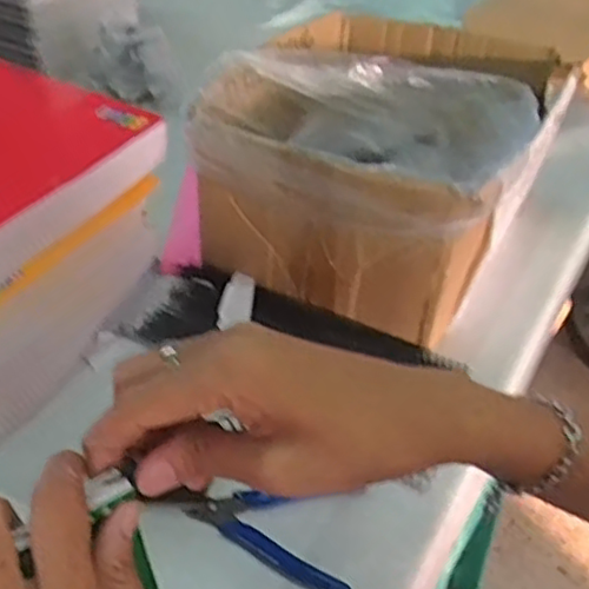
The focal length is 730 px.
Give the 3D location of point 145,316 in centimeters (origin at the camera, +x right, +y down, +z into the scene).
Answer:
(-12.8, 1.9, 62.9)

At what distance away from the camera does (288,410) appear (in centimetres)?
26.8

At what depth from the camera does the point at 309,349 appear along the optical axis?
29.1cm

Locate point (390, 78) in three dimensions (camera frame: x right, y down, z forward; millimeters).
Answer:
(86, -193, 674)

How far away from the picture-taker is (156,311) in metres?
0.635

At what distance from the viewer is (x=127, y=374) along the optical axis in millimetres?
286

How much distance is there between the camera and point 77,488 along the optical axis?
0.261 m

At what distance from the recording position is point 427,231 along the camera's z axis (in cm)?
54.4

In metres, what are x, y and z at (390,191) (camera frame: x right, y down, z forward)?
(0.069, -0.074, 0.537)

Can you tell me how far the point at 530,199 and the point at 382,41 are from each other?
0.222m

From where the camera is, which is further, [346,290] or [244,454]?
[346,290]

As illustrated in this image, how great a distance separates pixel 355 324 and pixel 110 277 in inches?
8.29

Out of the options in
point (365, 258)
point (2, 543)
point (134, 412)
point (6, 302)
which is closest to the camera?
point (2, 543)

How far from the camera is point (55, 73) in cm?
90.3

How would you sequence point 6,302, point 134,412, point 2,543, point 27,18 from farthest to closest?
point 27,18
point 6,302
point 134,412
point 2,543

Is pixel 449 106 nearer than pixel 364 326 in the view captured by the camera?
No

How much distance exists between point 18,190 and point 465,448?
475 millimetres

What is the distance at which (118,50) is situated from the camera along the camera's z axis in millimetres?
876

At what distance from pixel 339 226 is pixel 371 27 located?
0.924 ft

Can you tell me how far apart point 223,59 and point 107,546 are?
47.9 centimetres

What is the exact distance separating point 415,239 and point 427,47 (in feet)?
0.962

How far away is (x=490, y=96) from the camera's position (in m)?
0.666
